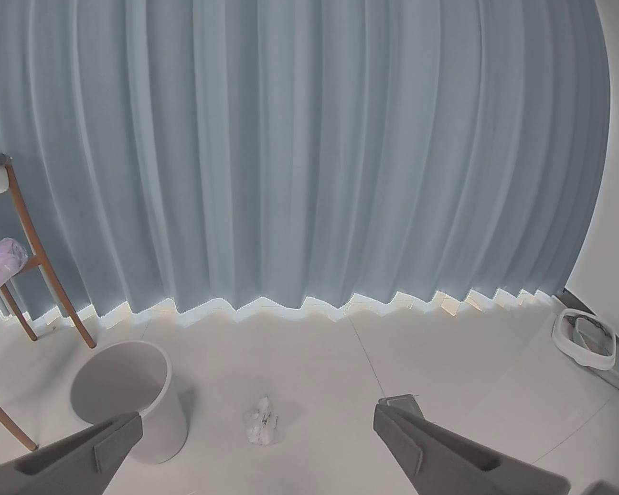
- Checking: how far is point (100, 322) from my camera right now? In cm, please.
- around 71cm
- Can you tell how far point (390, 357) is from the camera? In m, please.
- around 0.74m
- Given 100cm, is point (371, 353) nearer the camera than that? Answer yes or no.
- yes
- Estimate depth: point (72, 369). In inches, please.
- around 19in
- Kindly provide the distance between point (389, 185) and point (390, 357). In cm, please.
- around 54cm
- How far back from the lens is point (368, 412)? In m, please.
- around 0.55m
